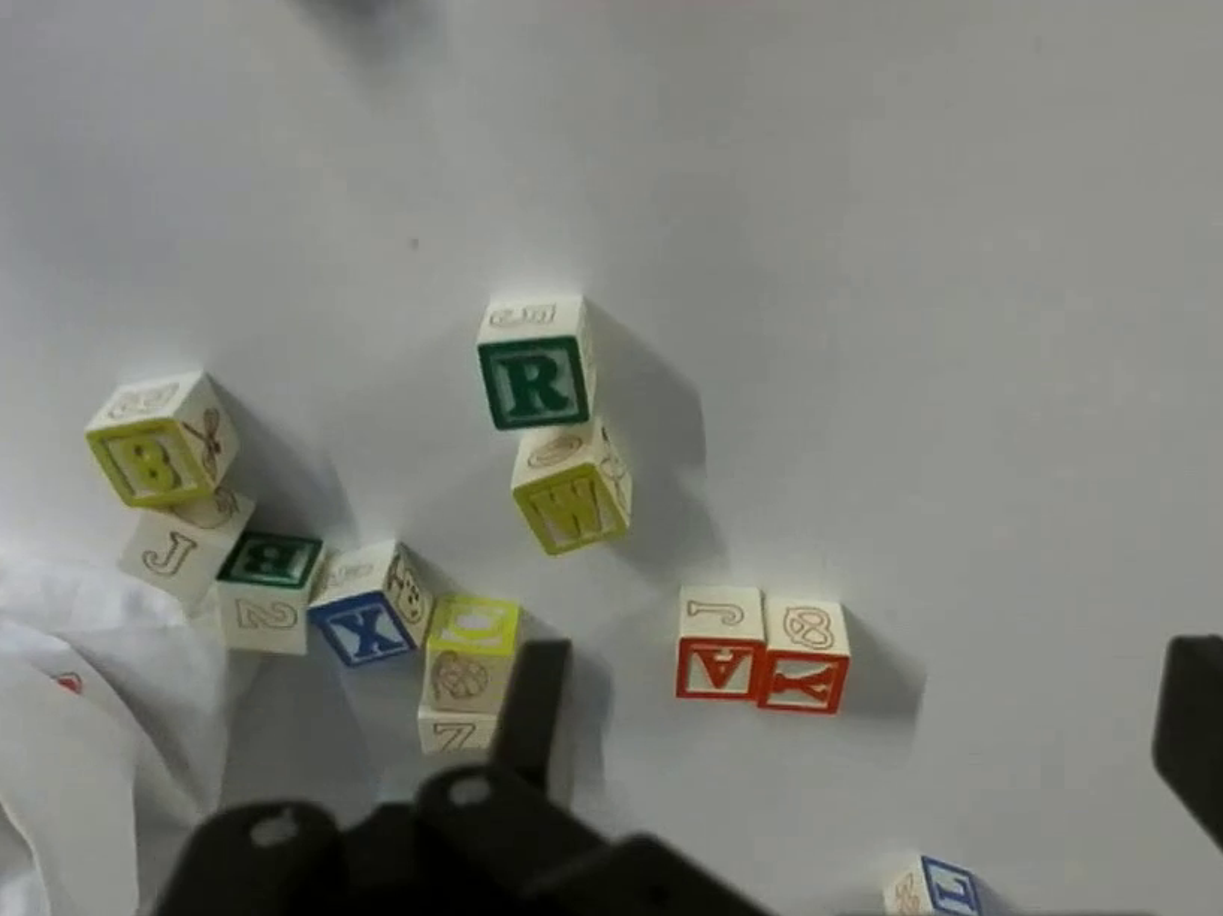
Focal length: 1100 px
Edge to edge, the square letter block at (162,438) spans 1.6in.
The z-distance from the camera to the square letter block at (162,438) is 13.2in.
